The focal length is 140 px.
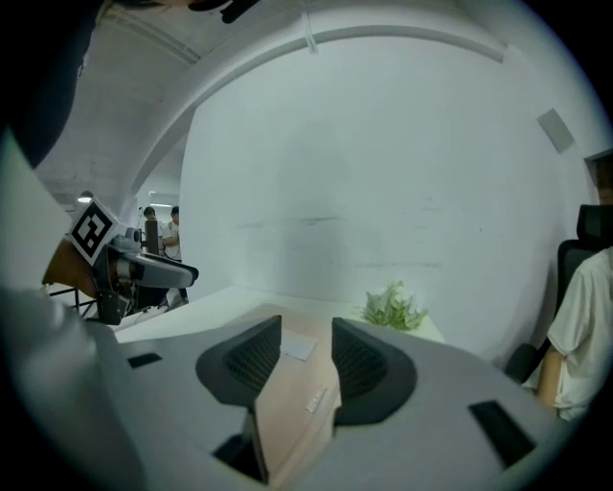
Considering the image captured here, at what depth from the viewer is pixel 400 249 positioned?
1.354 ft

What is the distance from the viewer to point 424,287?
389 mm

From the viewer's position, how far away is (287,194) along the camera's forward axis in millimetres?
532

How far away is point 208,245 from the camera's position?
0.72 meters

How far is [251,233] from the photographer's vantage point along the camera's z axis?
602 millimetres

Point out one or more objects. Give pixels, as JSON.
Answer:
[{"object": "parcel", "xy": [288, 404]}]

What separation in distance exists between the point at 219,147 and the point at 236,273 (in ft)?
2.35

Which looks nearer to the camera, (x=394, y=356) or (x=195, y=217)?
(x=394, y=356)

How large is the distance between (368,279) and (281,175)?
50.6cm

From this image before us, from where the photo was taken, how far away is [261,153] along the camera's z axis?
56.1 centimetres

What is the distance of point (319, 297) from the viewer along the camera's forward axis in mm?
514

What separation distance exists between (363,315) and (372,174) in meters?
0.45

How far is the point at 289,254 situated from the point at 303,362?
15.62 inches

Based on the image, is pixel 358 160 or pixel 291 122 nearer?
pixel 358 160

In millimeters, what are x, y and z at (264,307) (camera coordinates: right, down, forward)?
(-114, 162, 350)

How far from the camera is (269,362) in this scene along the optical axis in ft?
0.28

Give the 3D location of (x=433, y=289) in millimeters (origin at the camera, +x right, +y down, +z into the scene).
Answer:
(414, 146, 380)

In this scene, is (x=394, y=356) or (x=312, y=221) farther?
(x=312, y=221)
